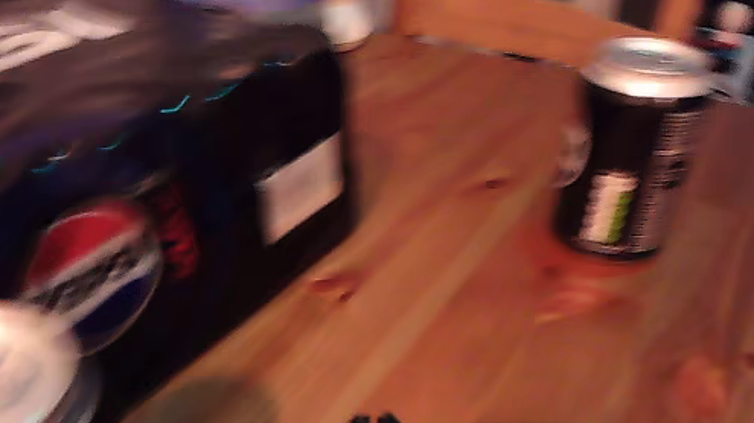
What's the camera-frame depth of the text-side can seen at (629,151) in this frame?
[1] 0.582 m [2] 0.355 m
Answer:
2
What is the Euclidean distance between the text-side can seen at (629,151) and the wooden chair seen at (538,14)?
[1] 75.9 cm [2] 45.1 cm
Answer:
2
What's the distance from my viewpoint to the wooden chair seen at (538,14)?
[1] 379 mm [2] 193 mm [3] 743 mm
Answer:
3
